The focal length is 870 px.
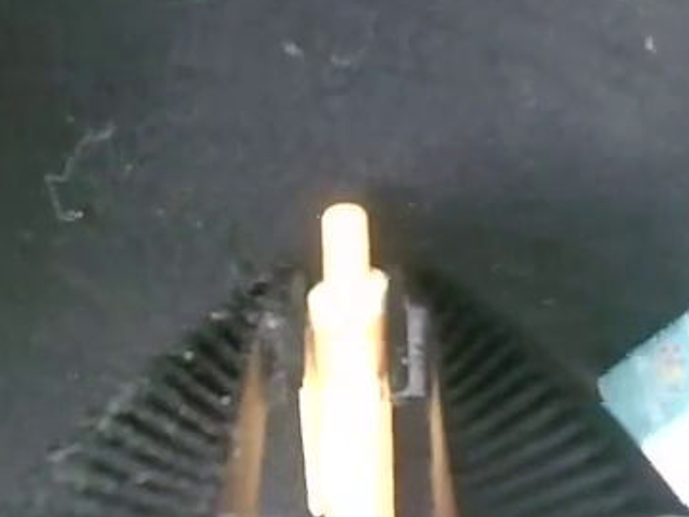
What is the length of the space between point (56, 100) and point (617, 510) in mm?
80

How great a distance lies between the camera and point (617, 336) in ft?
0.402

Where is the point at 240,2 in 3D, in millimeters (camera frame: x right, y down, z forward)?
(-12, -30, 101)

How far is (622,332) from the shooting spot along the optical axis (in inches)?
4.80

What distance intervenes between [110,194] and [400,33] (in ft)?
0.145

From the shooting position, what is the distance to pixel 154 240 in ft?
0.392

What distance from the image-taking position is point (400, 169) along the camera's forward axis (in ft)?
0.363

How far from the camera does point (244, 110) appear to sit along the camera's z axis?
0.108 metres

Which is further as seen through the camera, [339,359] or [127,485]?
[339,359]

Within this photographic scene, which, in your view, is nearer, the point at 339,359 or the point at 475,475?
the point at 475,475

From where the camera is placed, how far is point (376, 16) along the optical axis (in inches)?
3.94

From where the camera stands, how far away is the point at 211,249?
120 mm

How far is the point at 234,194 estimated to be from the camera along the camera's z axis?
4.52 inches

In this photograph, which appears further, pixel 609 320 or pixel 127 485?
pixel 609 320

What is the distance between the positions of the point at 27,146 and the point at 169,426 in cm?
4.1

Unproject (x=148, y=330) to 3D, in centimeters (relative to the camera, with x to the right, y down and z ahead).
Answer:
(-2.8, 1.0, 12.8)

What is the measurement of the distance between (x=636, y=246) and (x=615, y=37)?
2.9cm

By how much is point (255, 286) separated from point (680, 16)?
6.5 centimetres

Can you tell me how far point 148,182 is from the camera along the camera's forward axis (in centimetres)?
11.5

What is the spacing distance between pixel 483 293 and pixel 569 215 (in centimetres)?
1.7

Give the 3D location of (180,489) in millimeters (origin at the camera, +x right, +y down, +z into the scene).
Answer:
(-17, 23, 93)
